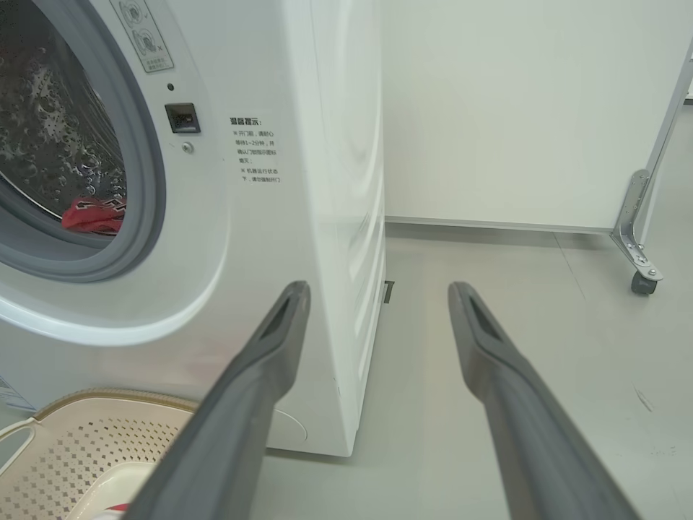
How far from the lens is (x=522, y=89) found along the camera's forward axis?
739 millimetres

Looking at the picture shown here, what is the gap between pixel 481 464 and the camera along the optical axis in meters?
0.466

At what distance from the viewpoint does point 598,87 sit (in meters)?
0.702

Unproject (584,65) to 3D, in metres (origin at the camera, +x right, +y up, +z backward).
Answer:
(0.475, 0.390, -0.690)

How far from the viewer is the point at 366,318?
561 mm

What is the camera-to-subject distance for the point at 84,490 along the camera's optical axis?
462mm

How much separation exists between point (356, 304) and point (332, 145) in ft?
0.714

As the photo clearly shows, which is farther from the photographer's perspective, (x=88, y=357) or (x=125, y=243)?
(x=88, y=357)

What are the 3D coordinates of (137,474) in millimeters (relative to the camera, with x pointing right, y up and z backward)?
(-307, -313, -495)

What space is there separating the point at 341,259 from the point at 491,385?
0.980 feet

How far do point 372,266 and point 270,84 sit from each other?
0.403 m

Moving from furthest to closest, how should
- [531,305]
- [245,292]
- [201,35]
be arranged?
[531,305], [245,292], [201,35]

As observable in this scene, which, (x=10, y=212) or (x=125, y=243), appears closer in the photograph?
(x=125, y=243)

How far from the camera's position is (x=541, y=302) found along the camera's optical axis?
74.4 cm

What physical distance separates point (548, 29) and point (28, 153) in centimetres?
91.9

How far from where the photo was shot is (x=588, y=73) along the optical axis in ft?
2.281

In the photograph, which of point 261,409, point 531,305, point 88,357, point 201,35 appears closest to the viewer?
point 261,409

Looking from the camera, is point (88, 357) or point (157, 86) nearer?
point (157, 86)

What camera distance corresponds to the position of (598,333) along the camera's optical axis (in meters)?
0.650

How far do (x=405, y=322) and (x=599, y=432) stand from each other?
0.382 meters

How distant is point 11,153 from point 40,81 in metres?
0.184

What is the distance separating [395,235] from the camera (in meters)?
1.075

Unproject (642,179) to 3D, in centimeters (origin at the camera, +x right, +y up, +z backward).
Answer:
(67.5, 18.6, -76.5)
